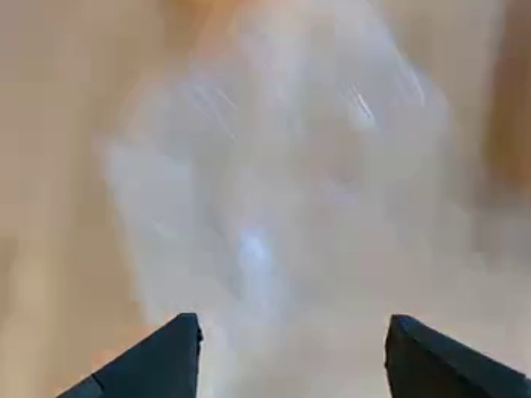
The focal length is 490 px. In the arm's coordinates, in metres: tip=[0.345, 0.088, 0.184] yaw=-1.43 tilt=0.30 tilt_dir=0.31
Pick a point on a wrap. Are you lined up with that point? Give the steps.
Wrap: pixel (292, 243)
Going straight down, the gripper lands at: (295, 270)
Gap right in the image ≈ -0.002 m
Gap up in the image ≈ 0.016 m
Image right, in the arm's axes = (cos(yaw), sin(yaw)) = (cos(-1.43), sin(-1.43)) = (0.140, -0.990)
Image up, in the arm's axes = (-sin(yaw), cos(yaw)) = (0.990, 0.140)
Move = gap right × image right + gap up × image up = -0.002 × (0.140, -0.990) + 0.016 × (0.990, 0.140) = (0.016, 0.004) m
New position = tip + move = (0.345, 0.088) + (0.016, 0.004) = (0.361, 0.092) m
Length of the move = √(0.016² + 0.004²) = 0.016 m
Lined up (within 0.02 m)? 0.016 < 0.02, so yes
